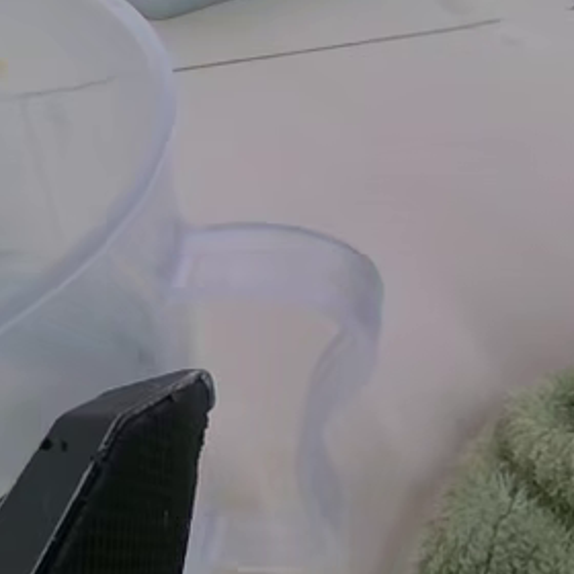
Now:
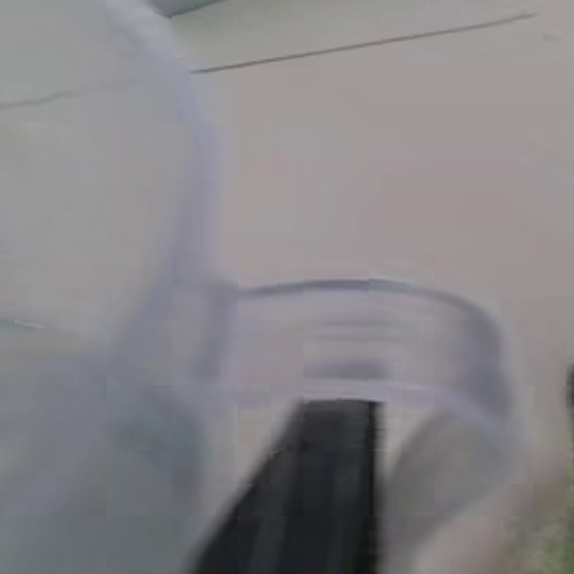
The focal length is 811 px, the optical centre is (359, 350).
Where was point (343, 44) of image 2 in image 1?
[325, 44]
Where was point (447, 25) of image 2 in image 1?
[419, 28]
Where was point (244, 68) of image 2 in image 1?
[237, 64]
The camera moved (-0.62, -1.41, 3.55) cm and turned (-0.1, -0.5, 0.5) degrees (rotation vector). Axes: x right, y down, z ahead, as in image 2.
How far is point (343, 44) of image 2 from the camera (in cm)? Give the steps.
In image 1: (325, 44)
Lens distortion: small
With the camera's turn undone = (325, 44) rotated by (0.1, 0.5, -0.5) degrees = (329, 43)
Shift in x = 329 - 343 = -14 px
Pixels from centre = 329 - 359 = -30 px
Depth = (focal length · move right - pixels from centre · move ahead) / shift = (811 · (-0.62) - (-30) · 3.55) / (-14) = (-502.82 - (-106.5)) / (-14) = -396.32 / (-14) = 28.3 cm
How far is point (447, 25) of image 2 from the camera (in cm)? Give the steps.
In image 1: (419, 28)
Lens distortion: small
With the camera's turn undone = (419, 28) rotated by (0.1, 0.5, -0.5) degrees = (423, 26)
Shift in x = 423 - 447 = -24 px
Pixels from centre = 423 - 359 = 64 px
Depth = (focal length · move right - pixels from centre · move ahead) / shift = (811 · (-0.62) - 64 · 3.55) / (-24) = (-502.82 - 227.2) / (-24) = -730.02 / (-24) = 30.4 cm
